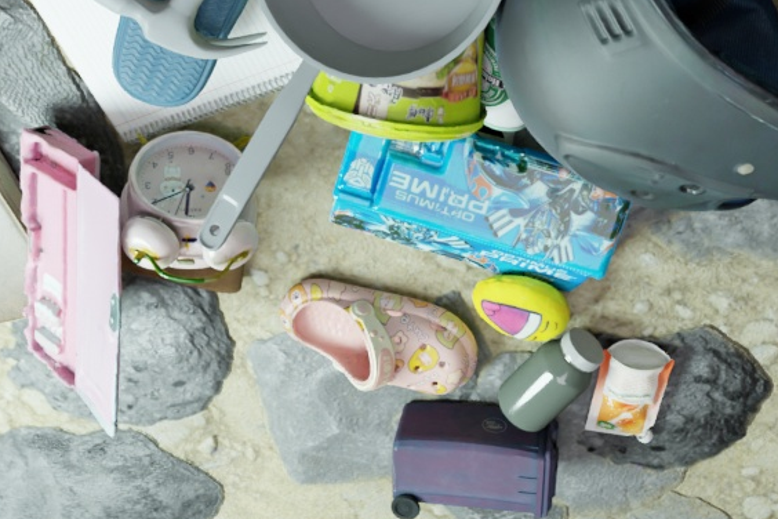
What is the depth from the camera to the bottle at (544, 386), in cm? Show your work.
Edge pixels: (507, 421), (596, 337)
Physical span parallel to the image plane ~ 11.7 cm
Span in the image = sqrt((596 - 507)**2 + (421 - 337)**2) = 122 px
Focal length ~ 1270 px
Distance from the camera = focal length * physical span / span in the image = 1270 * 11.7 / 122 = 121.8 cm
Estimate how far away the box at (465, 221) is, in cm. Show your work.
Edge pixels: (343, 158), (618, 244)
Physical span parallel to the image plane ~ 25.0 cm
Span in the image = sqrt((618 - 343)**2 + (244 - 158)**2) = 288 px
Distance from the camera = focal length * physical span / span in the image = 1270 * 25.0 / 288 = 110.2 cm
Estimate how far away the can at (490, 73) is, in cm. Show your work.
Edge pixels: (486, 28), (517, 131)
Physical span parallel to the image plane ~ 8.8 cm
Span in the image = sqrt((517 - 486)**2 + (131 - 28)**2) = 108 px
Distance from the camera = focal length * physical span / span in the image = 1270 * 8.8 / 108 = 103.5 cm
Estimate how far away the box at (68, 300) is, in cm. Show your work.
Edge pixels: (93, 151), (103, 429)
Physical span parallel to the image plane ~ 24.5 cm
Span in the image = sqrt((103 - 93)**2 + (429 - 151)**2) = 278 px
Distance from the camera = focal length * physical span / span in the image = 1270 * 24.5 / 278 = 111.9 cm
